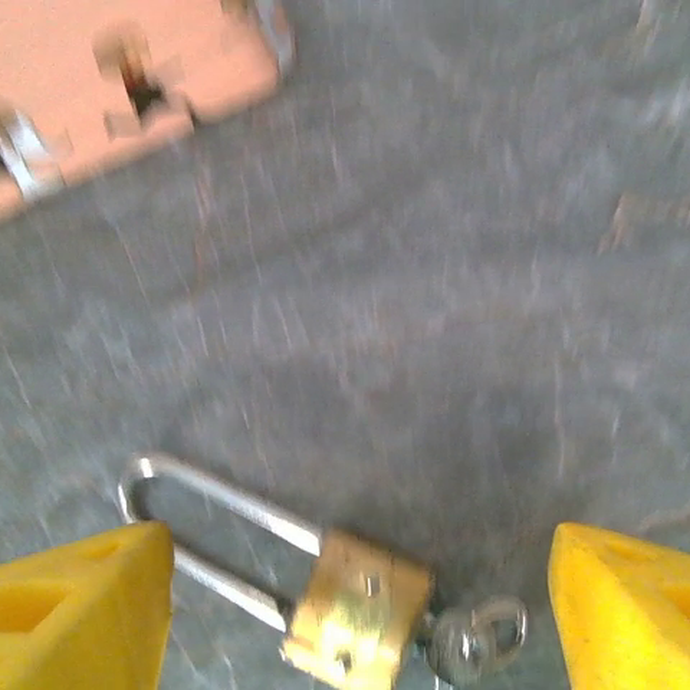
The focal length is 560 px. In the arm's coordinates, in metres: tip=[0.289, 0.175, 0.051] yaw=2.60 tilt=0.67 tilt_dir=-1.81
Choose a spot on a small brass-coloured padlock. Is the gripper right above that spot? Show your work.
Small brass-coloured padlock: at (361, 614)
Where the gripper would land: (401, 520)
Error right in the picture ≈ -0.007 m
Error up in the picture ≈ -0.018 m
Picture right, in the arm's axes = (cos(yaw), sin(yaw)) = (cos(2.60), sin(2.60)) = (-0.857, 0.516)
Picture up, in the arm's axes = (-sin(yaw), cos(yaw)) = (-0.516, -0.857)
Move = error right · picture right + error up · picture up = -0.007 · (-0.857, 0.516) + (-0.018) · (-0.516, -0.857) = (0.015, 0.012) m
Goal = tip + move = (0.289, 0.175) + (0.015, 0.012) = (0.304, 0.187) m
Distance to move = √(0.015² + 0.012²) = 0.019 m
Lined up (within 0.02 m)? 0.019 < 0.02, so yes
